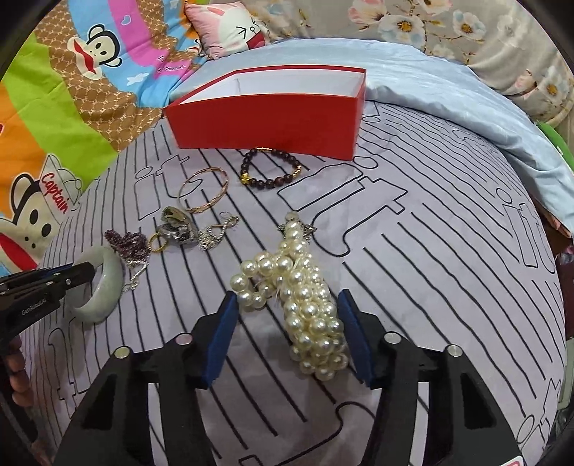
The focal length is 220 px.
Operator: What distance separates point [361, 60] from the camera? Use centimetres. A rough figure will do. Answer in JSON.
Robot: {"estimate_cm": 43}
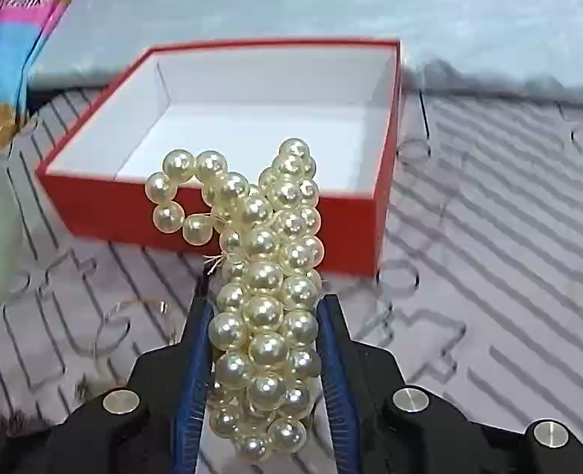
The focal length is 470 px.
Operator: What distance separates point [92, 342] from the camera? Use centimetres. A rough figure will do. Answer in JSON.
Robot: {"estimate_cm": 27}
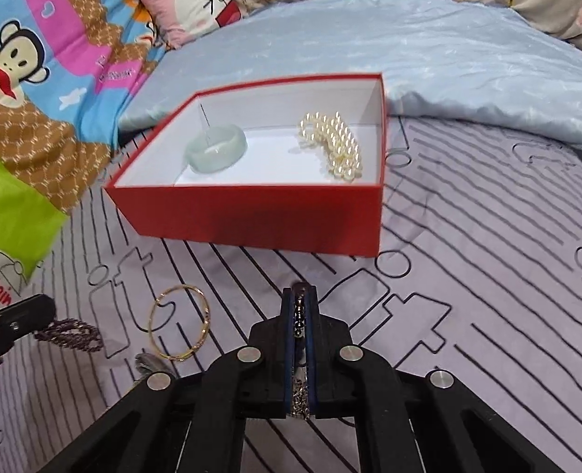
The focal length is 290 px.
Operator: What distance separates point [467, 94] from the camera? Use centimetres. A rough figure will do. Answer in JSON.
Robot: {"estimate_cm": 27}
